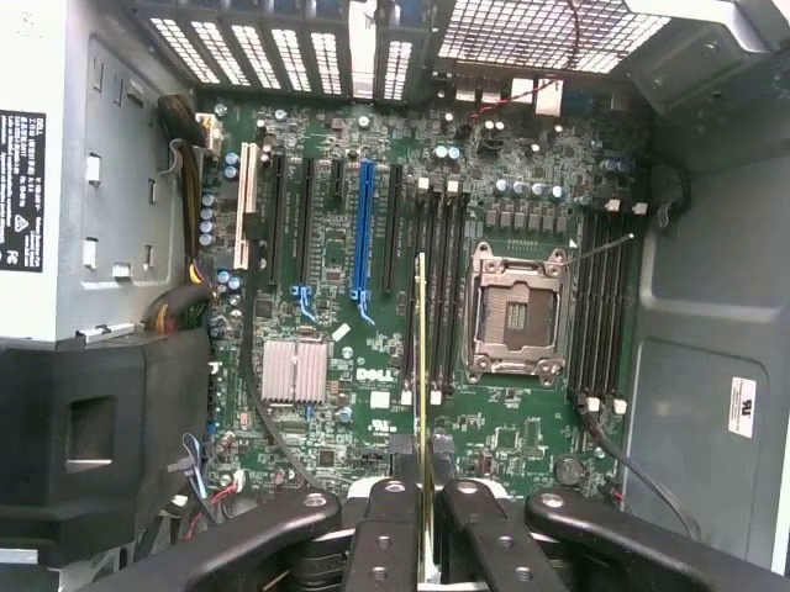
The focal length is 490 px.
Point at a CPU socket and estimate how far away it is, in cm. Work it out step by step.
Position in the image: (516, 296)
Opposite edges: (512, 373), (519, 259)
Size in the image = sqrt((519 - 512)**2 + (373 - 259)**2) = 114 px
Real size ~ 8.3 cm
Depth = focal length * real size / size in the image = 490 * 8.3 / 114 = 35.7 cm
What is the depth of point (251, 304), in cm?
34.1
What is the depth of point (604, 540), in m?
0.089
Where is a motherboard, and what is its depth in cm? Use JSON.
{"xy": [516, 204], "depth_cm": 35.3}
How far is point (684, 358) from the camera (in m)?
0.309
